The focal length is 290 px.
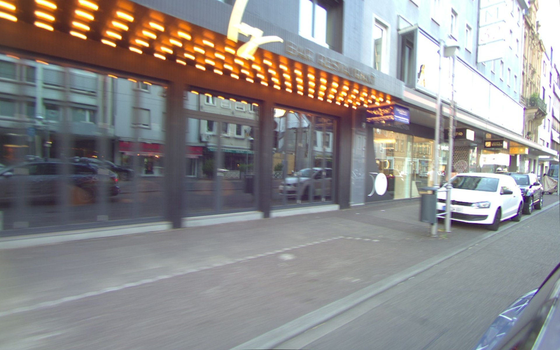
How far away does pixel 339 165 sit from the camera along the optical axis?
9779 millimetres

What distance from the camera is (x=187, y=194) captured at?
252 inches

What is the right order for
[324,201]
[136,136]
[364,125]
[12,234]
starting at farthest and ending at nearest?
[364,125] → [324,201] → [136,136] → [12,234]

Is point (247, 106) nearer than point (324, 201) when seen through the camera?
Yes

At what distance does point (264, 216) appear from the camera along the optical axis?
765 centimetres

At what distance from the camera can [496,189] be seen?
7.87m

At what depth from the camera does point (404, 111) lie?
949cm

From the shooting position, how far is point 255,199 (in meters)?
7.67

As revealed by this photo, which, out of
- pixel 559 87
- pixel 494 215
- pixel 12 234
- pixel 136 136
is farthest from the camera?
pixel 559 87

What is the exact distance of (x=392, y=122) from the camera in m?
10.0

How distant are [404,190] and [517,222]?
4921mm

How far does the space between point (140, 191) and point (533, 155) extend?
131ft

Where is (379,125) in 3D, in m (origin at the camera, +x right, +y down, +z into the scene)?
(3.94, -1.71, 11.06)

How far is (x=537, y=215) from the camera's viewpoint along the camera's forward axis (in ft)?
33.7

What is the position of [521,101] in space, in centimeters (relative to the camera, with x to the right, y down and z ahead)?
(1944, -534, 2296)

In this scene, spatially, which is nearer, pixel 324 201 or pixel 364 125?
pixel 324 201

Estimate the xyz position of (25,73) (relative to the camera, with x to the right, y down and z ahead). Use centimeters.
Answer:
(-421, -160, 487)

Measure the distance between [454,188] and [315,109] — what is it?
178 inches

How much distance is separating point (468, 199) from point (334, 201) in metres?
3.82

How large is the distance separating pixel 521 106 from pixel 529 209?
17358mm

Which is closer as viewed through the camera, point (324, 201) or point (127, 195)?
point (127, 195)

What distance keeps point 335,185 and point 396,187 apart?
17.2 feet

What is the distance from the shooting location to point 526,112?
94.6 feet
